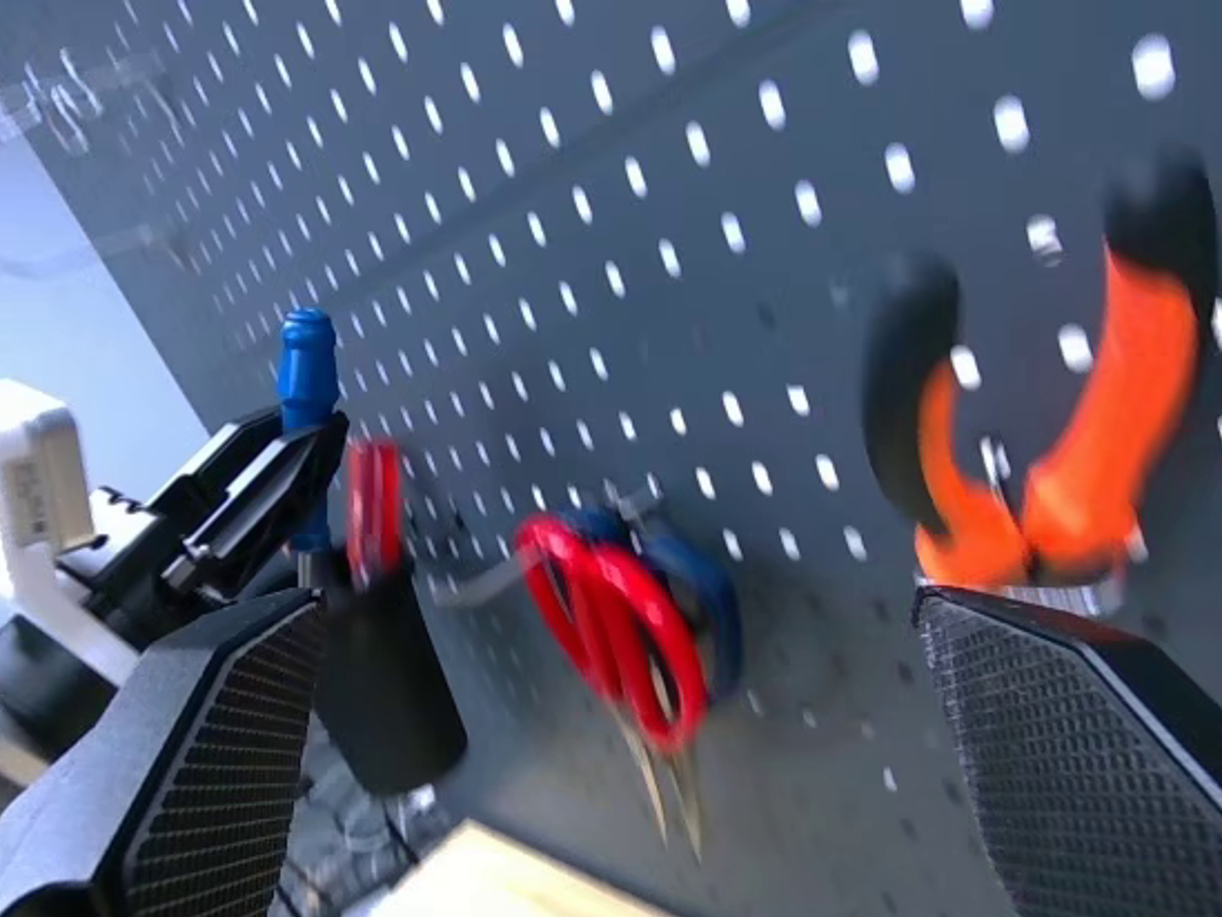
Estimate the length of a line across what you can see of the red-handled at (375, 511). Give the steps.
Real size ~ 2.5 cm
Edge pixels: (348, 511), (403, 511)
Apparent size = 403 - 348 = 55 px
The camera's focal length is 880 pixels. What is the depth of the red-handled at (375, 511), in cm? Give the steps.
Distance from the camera = focal length * real size / apparent size = 880 * 2.5 / 55 = 40.0 cm
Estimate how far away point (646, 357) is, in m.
0.26
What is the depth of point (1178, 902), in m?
0.06
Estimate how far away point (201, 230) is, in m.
0.44
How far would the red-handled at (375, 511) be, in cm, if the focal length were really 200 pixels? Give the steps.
Distance from the camera = focal length * real size / apparent size = 200 * 2.5 / 55 = 9.1 cm
